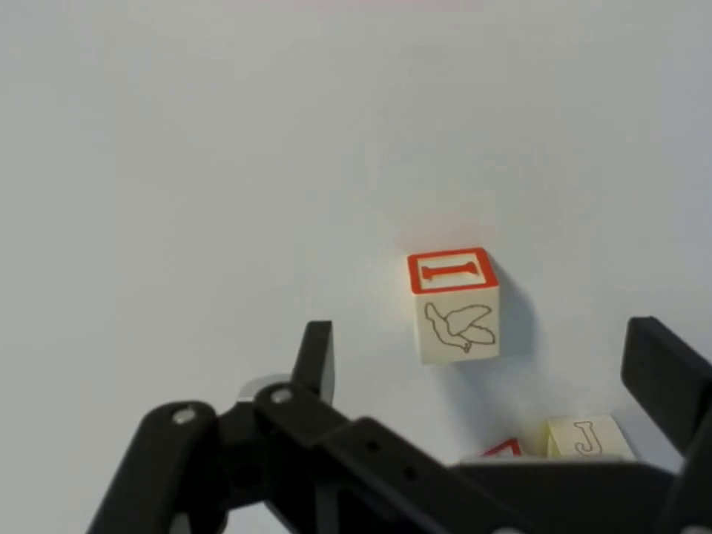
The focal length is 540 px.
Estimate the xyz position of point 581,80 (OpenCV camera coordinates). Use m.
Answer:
(0.072, -0.060, 0.172)

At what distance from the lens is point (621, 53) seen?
0.169 m

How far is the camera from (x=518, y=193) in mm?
191

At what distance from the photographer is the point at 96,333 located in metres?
0.222

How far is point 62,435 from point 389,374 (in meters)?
0.150

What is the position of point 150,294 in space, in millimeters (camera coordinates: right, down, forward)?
(-79, 11, 213)

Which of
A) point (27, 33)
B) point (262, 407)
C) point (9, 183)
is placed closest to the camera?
point (262, 407)

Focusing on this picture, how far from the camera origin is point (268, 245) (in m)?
0.202

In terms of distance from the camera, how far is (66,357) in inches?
8.97

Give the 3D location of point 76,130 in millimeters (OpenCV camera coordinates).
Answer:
(-91, -45, 182)

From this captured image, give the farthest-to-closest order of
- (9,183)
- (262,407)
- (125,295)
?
(125,295)
(9,183)
(262,407)

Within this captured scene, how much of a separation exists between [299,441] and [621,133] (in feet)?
0.494

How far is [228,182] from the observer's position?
0.190 metres

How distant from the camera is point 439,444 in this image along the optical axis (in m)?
0.253

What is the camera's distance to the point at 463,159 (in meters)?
0.186

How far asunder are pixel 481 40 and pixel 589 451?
0.171m

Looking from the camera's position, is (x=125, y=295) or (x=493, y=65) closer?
(x=493, y=65)

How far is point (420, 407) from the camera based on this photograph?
24.1 centimetres

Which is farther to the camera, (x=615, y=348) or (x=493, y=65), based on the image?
(x=615, y=348)

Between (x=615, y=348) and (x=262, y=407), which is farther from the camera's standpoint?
(x=615, y=348)

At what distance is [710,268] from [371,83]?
0.490 feet

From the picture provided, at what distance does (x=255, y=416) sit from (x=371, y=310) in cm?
10.7

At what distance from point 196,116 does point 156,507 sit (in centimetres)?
12.9
